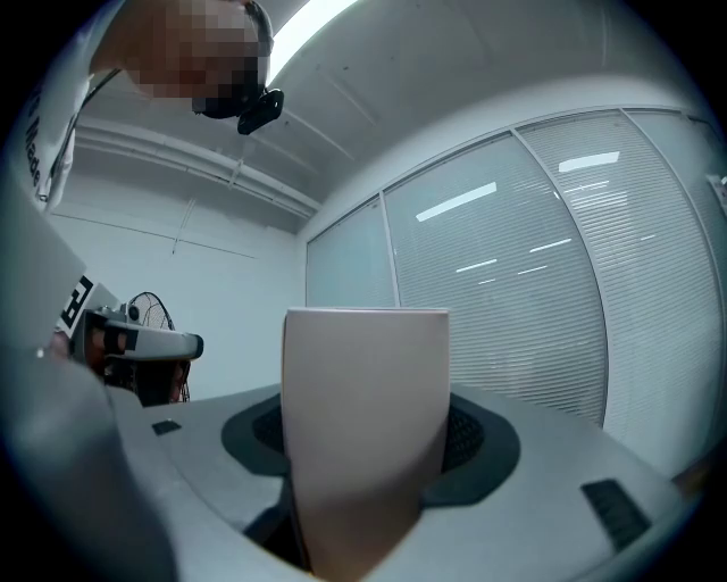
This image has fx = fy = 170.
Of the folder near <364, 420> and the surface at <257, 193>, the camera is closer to the folder near <364, 420>.
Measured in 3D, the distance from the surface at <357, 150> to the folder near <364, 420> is 7.8 ft.
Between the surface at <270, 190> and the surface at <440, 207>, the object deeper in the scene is the surface at <270, 190>.
